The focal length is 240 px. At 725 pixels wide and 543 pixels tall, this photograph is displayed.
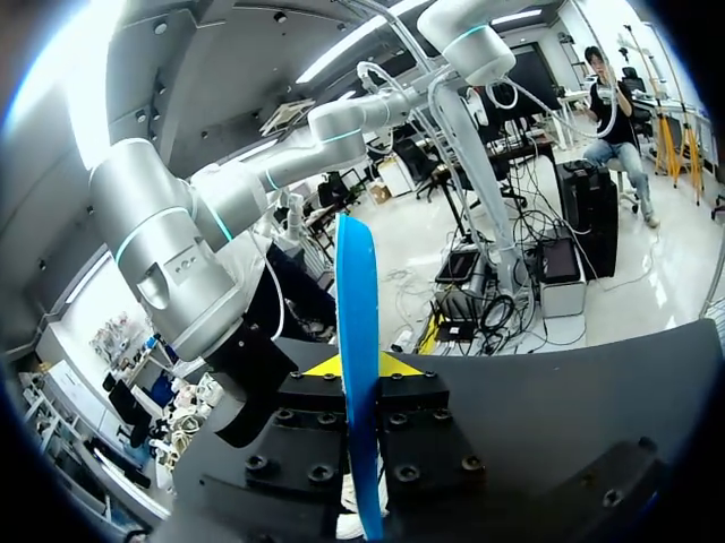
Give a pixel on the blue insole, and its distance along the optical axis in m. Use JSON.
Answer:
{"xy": [352, 341], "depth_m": 0.090}

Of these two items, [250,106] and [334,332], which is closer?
[334,332]

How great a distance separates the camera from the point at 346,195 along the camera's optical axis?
4.977 metres

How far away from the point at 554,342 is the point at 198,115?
4.986 m

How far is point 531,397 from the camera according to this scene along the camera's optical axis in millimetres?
222

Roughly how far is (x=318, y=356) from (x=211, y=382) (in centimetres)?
101.6

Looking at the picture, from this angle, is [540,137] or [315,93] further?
[315,93]

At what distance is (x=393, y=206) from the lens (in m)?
3.948

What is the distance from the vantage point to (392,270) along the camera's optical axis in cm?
229.4

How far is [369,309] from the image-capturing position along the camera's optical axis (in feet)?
0.310

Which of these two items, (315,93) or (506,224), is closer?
(506,224)

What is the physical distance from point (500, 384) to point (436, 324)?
1084 mm

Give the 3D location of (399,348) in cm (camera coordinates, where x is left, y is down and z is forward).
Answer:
(-21.0, 50.6, 139.4)

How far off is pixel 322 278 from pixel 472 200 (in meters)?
1.864

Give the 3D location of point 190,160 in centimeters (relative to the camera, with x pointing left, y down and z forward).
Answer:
(346.4, -212.0, 349.0)

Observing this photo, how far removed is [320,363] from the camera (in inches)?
20.38

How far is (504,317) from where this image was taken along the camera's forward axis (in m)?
1.044

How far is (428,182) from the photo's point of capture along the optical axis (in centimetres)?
357.3
